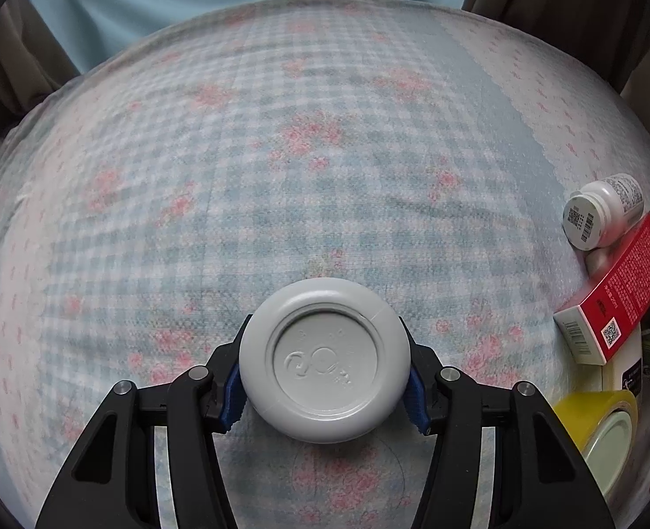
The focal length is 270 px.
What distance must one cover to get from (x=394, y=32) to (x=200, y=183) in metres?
0.281

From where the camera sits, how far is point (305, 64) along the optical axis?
19.3 centimetres

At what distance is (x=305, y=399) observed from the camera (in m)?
0.073

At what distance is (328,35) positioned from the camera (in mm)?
217

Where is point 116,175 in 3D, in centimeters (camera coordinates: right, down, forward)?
(-16.4, -6.8, 15.8)

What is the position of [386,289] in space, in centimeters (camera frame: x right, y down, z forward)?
(2.9, 1.2, 12.6)

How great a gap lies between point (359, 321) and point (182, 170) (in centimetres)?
15.1

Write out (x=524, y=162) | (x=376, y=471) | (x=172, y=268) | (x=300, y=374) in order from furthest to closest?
(x=524, y=162), (x=172, y=268), (x=376, y=471), (x=300, y=374)

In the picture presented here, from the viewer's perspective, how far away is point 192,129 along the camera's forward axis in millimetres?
169

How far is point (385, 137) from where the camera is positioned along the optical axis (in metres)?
0.158

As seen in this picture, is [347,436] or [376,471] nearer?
[347,436]

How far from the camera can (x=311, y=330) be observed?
7.9 centimetres

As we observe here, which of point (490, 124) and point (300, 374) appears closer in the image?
point (300, 374)

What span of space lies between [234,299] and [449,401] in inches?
4.02

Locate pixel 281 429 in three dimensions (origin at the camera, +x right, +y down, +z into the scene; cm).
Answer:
(-1.3, 5.1, 7.2)

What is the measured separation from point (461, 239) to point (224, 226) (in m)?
0.128

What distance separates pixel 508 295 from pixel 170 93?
1.033 feet

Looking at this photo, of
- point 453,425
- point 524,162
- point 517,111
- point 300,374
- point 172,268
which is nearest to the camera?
point 453,425

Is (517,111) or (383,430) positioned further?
(517,111)

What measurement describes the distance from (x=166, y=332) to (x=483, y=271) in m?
0.169

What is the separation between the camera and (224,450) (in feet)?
0.329

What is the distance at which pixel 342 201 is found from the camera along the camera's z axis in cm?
14.2

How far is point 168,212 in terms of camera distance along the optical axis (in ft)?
0.470
